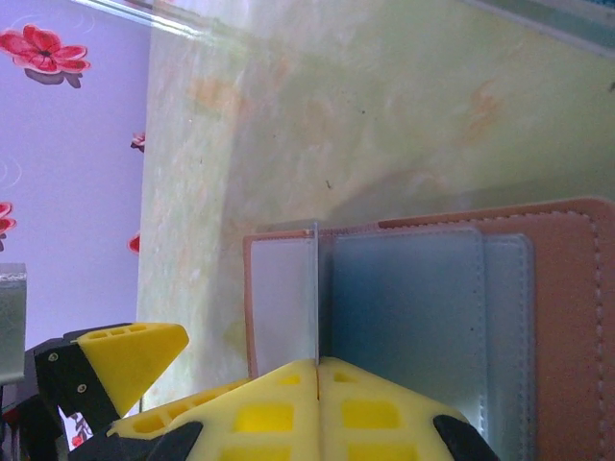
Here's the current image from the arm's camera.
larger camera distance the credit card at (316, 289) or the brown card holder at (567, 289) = credit card
